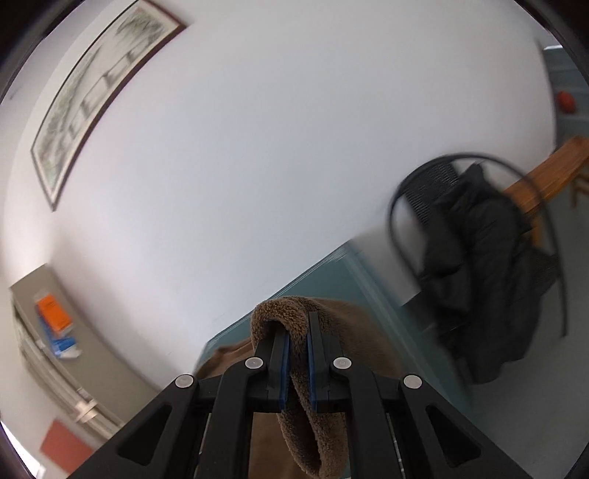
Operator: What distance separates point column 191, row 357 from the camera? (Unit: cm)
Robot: Its depth is about 94.5 cm.
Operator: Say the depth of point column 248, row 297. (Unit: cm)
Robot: Roughly 84.2 cm from the viewpoint.
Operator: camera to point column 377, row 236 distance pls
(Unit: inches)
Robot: It's roughly 30.9 in from the lens.
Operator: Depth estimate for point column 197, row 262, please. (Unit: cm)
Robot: Somewhere near 78.0 cm.
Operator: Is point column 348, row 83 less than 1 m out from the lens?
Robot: Yes.
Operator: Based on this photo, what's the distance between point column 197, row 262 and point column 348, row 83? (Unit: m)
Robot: ~0.828 m
